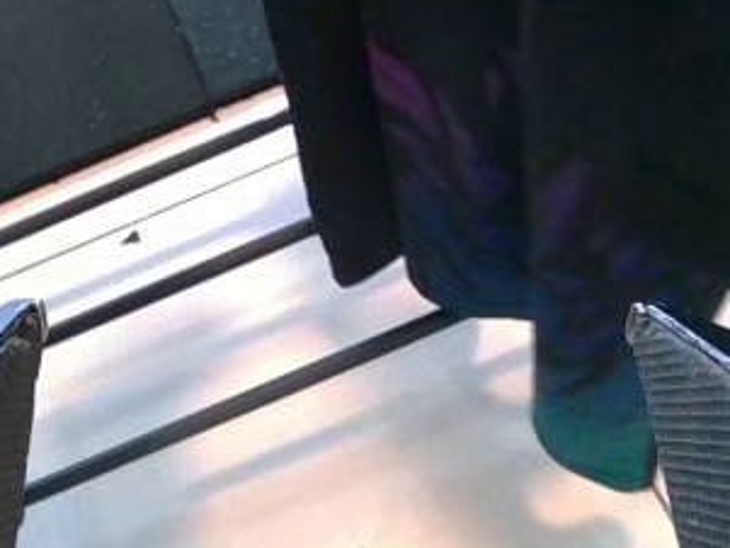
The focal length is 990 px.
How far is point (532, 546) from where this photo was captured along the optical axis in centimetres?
80.6

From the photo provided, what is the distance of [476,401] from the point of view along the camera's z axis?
84.2 centimetres

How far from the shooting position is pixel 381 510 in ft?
2.707

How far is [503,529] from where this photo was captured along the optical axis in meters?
0.812

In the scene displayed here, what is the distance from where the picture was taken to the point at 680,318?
0.359 ft

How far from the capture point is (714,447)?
99 mm
